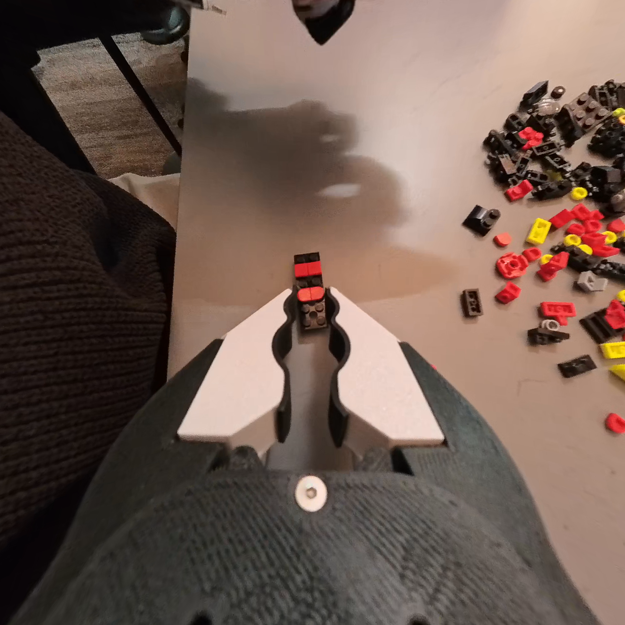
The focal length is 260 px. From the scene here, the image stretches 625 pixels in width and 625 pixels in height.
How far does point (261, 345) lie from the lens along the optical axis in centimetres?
9.2

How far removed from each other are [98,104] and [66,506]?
1.705m

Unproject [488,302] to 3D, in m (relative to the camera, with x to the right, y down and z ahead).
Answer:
(0.105, -0.006, 0.157)

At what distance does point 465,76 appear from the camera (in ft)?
0.663

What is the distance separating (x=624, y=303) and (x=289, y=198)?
20.8 cm

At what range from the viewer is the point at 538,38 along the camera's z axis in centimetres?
20.8

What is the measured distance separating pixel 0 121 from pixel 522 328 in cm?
28.5

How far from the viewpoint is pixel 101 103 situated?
117.8 centimetres

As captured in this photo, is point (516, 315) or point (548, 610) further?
point (516, 315)

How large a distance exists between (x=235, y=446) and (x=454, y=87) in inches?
10.89

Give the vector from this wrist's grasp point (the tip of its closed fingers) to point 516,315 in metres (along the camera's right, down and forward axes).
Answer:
(0.120, 0.016, 0.001)

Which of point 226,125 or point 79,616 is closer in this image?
point 79,616

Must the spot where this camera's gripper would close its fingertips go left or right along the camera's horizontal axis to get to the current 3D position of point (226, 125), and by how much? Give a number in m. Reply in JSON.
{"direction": "left", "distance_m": 0.066}

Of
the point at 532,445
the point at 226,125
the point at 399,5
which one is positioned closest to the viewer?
the point at 532,445

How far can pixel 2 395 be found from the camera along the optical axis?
90 mm

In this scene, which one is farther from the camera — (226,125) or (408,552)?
(226,125)

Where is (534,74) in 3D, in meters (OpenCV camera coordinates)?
(0.169, -0.181, 0.199)

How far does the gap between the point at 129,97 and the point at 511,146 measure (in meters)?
1.629

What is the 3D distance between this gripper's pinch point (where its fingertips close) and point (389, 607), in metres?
0.129

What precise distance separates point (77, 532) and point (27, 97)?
380mm

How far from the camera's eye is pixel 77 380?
0.108 metres

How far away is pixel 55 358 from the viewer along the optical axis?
10.3cm

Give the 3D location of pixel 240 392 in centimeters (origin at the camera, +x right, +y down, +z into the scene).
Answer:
(-2.0, 2.3, 7.5)

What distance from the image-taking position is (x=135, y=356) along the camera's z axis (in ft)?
0.437

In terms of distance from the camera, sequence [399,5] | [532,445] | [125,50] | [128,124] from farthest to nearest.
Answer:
[125,50] → [128,124] → [399,5] → [532,445]

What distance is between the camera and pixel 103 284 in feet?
0.412

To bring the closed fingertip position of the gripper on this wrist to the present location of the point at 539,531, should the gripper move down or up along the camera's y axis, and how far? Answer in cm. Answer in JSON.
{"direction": "down", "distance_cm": 5.5}
